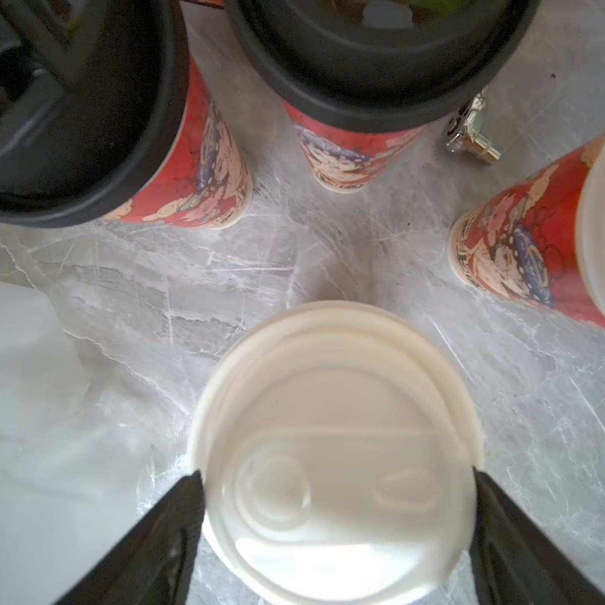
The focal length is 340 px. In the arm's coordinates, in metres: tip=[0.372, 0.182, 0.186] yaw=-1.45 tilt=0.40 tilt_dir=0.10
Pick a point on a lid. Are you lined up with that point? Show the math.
Lid: pixel (336, 472)
Where the gripper would land: (327, 495)
Error right in the image ≈ 0.002 m
Error up in the image ≈ 0.010 m
Image right, in the arm's axes = (cos(yaw), sin(yaw)) = (cos(-1.45), sin(-1.45)) = (0.121, -0.993)
Image up, in the arm's axes = (-sin(yaw), cos(yaw)) = (0.993, 0.121)
Move = error right * image right + error up * image up = 0.002 * (0.121, -0.993) + 0.010 * (0.993, 0.121) = (0.010, -0.001) m
New position = tip + move = (0.372, 0.182) + (0.010, -0.001) = (0.382, 0.181) m
Distance to move = sqrt(0.010^2 + (-0.001)^2) = 0.010 m
Lined up (within 0.02 m)? 0.010 < 0.02, so yes
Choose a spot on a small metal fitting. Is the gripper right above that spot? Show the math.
Small metal fitting: pixel (469, 134)
Where the gripper would land: (327, 495)
Error right in the image ≈ 0.100 m
Error up in the image ≈ 0.151 m
Image right, in the arm's axes = (cos(yaw), sin(yaw)) = (cos(-1.45), sin(-1.45)) = (0.121, -0.993)
Image up, in the arm's axes = (-sin(yaw), cos(yaw)) = (0.993, 0.121)
Move = error right * image right + error up * image up = 0.100 * (0.121, -0.993) + 0.151 * (0.993, 0.121) = (0.162, -0.081) m
New position = tip + move = (0.372, 0.182) + (0.162, -0.081) = (0.534, 0.101) m
Distance to move = sqrt(0.162^2 + (-0.081)^2) = 0.181 m
Lined up (within 0.02 m)? 0.181 >= 0.02, so no
